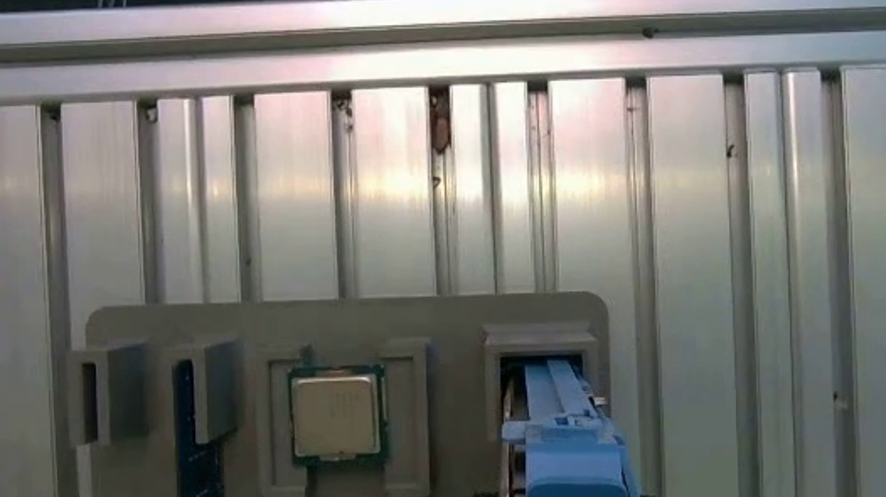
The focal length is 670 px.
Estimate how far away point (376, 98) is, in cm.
27.2
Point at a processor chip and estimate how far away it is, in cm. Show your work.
Position in the image: (336, 400)
Edges: (334, 369), (338, 460)
Apparent size = √((338 - 334)² + (460 - 369)²) = 91 px
Actual size ≈ 3.4 cm
Depth = focal length · actual size / apparent size = 670 · 3.4 / 91 = 25.0 cm
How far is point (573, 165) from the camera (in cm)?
27.2
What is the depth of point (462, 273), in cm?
27.0
